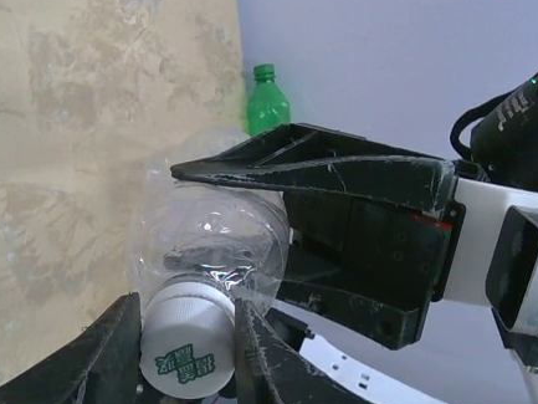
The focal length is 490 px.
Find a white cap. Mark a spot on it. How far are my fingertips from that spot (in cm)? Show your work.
Where the fingertips would meet: pixel (186, 305), depth ≈ 14.8 cm
White cap: pixel (186, 363), depth ≈ 13.4 cm
Forward = object depth − fingertip depth = 13.4 − 14.8 = -1.4 cm
Right of the fingertips ≈ 0.1 cm
Down from the fingertips ≈ 1.4 cm
Total distance = √(forward² + right² + down²) = √((-1.4)² + 0.1² + 1.4²) = 2.0 cm
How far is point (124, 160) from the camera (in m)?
0.492
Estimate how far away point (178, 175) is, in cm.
22.6
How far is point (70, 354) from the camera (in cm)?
9.6
